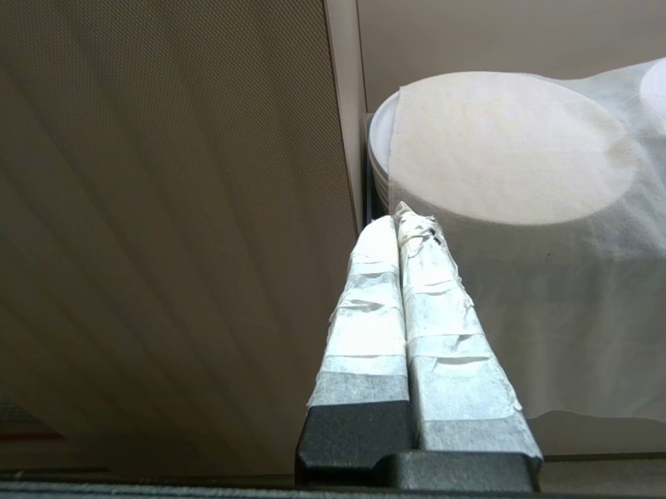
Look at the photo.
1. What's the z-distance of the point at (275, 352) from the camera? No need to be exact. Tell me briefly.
The point at (275, 352) has a depth from the camera of 16 in.
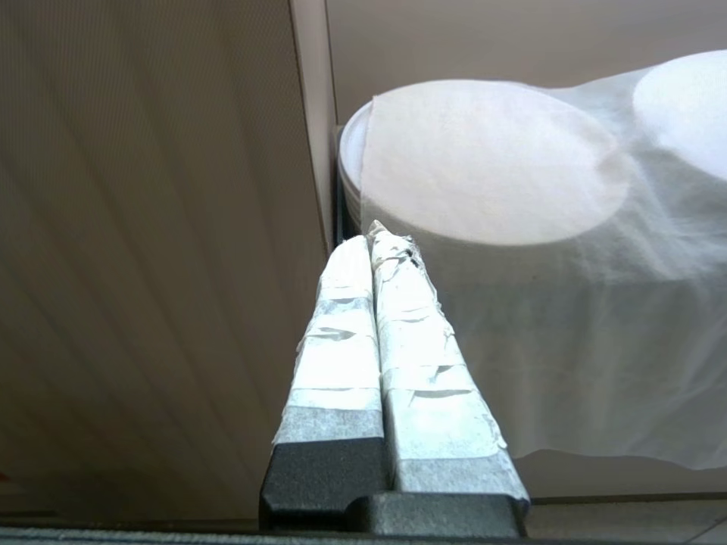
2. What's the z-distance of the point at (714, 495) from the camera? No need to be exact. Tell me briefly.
The point at (714, 495) has a depth from the camera of 26 in.
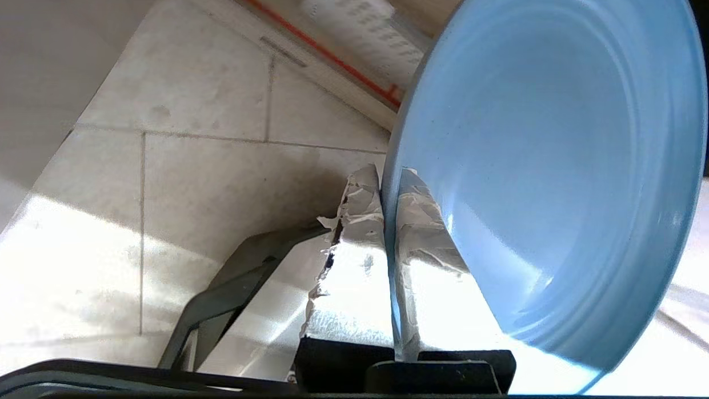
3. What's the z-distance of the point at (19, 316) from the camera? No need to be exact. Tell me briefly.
The point at (19, 316) has a depth from the camera of 21 in.
